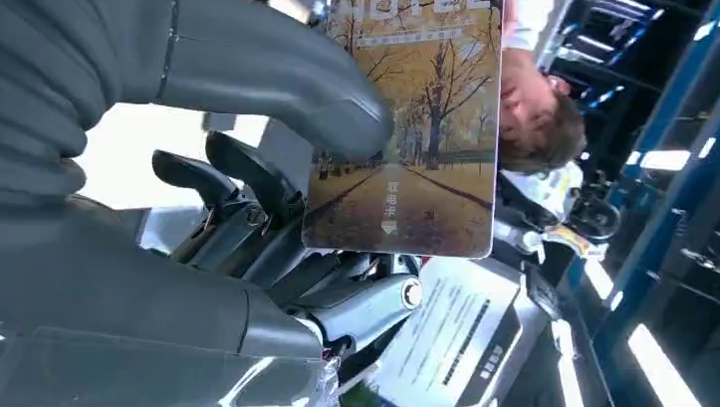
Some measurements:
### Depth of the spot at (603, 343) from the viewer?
I'd estimate 3.432 m.

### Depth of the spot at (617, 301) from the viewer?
I'd estimate 3.416 m.

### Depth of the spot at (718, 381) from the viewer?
I'd estimate 2.449 m.

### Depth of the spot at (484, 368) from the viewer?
I'd estimate 6.285 m.

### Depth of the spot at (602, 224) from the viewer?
I'd estimate 1.957 m.

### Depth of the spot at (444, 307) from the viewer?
I'd estimate 6.425 m.

